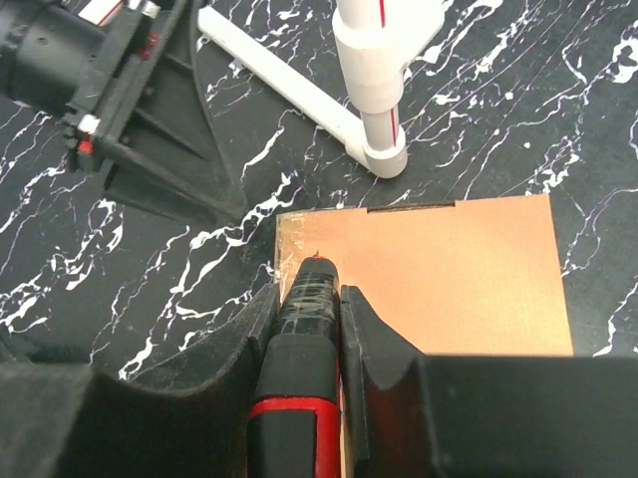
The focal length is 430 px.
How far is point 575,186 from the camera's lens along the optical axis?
33.1 cm

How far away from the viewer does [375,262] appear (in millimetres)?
287

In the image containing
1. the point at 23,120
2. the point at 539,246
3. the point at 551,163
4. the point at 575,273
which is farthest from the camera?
the point at 23,120

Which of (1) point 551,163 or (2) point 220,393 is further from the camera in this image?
(1) point 551,163

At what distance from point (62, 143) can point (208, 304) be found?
0.26 metres

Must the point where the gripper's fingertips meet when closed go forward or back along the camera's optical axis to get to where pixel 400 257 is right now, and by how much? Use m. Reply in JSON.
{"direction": "forward", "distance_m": 0.135}

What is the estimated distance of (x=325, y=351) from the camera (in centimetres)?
10.3

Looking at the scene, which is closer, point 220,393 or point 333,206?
point 220,393

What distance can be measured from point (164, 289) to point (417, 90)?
28.8cm

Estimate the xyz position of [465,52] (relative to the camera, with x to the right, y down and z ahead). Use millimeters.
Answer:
(132, -169, 386)

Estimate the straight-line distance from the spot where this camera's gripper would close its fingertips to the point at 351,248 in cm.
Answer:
14.7

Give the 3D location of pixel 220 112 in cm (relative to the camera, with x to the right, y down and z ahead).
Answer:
(-9.6, -12.5, 42.9)

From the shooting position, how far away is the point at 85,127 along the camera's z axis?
214 millimetres

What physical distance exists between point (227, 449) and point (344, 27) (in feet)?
0.64

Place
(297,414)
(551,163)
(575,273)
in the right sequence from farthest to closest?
1. (551,163)
2. (575,273)
3. (297,414)

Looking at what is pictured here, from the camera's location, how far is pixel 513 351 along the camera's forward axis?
0.25 meters

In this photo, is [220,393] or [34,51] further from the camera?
[34,51]

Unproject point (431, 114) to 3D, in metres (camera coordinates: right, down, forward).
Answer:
(0.098, -0.110, 0.376)

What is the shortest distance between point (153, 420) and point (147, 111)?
0.703 ft

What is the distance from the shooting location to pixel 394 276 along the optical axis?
0.28 m

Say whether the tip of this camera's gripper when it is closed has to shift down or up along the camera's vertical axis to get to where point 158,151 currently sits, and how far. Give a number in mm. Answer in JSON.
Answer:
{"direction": "up", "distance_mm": 65}

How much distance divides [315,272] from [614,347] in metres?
0.26

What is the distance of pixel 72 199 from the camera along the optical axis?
44.2 centimetres

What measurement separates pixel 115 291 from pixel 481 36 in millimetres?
408

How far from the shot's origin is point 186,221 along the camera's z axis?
30.6 centimetres

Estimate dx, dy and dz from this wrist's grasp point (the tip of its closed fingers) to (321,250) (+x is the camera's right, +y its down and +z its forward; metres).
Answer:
(0.005, -0.011, 0.149)

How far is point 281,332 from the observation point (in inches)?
4.34
